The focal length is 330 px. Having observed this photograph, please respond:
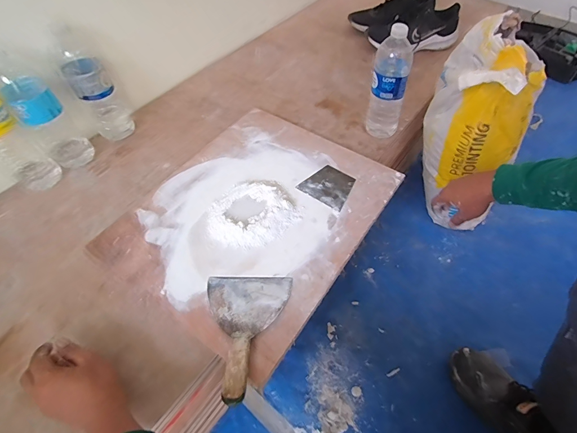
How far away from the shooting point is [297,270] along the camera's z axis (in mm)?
579

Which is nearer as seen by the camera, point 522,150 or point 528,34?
point 522,150

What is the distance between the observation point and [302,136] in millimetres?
779

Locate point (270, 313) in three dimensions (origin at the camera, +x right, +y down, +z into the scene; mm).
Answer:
(-27, 156, 536)

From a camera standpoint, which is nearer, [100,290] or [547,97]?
[100,290]

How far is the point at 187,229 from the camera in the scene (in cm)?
64.4

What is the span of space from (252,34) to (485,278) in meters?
0.948

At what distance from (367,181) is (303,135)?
0.199 metres

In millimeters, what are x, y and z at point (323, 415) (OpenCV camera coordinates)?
(73, 401, 656)

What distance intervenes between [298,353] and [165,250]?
14.15 inches

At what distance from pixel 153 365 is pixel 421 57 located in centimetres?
104.3

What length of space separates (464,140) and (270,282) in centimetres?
50.2

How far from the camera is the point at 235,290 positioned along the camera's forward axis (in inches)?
22.33

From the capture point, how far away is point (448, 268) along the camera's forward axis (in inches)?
32.19

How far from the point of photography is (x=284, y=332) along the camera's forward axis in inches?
20.55

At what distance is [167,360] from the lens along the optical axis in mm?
533

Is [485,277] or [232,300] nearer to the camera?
[232,300]

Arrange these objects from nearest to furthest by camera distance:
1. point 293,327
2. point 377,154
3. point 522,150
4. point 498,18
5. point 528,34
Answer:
point 293,327
point 498,18
point 377,154
point 522,150
point 528,34

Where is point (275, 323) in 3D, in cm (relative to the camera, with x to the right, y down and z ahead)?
(-1.9, 17.2, 53.0)

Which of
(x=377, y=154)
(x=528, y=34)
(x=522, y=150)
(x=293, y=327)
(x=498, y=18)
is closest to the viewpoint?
(x=293, y=327)

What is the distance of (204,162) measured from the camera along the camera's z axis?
2.474ft

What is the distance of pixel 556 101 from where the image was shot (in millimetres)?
1099

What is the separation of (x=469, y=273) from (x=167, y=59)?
3.170 ft
